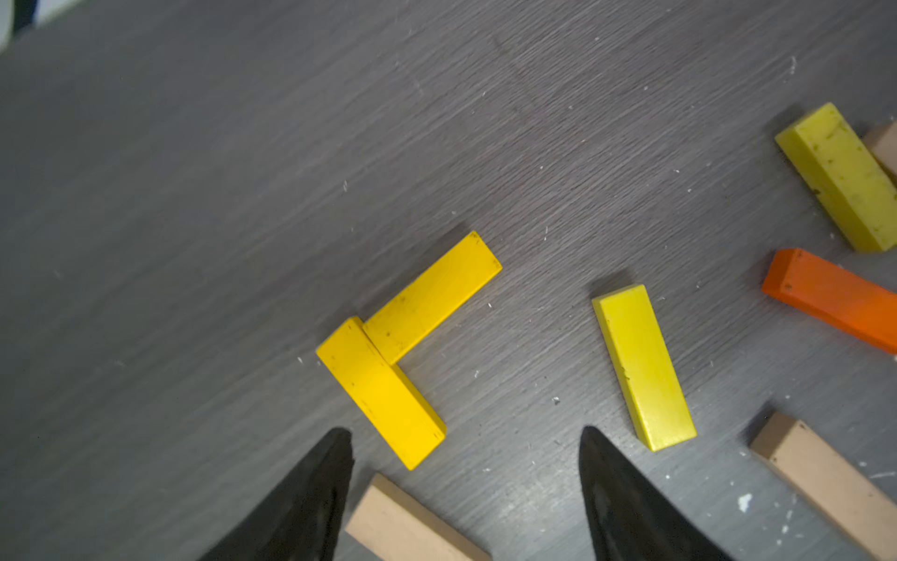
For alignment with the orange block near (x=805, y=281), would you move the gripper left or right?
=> Right
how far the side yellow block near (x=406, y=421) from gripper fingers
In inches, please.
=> About 3.9 in
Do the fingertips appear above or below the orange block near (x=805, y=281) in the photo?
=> Below
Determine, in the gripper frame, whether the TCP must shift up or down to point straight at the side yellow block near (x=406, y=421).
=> Down
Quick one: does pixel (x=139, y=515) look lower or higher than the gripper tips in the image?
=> Lower
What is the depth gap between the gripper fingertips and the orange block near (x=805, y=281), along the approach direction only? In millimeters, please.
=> About 101 mm
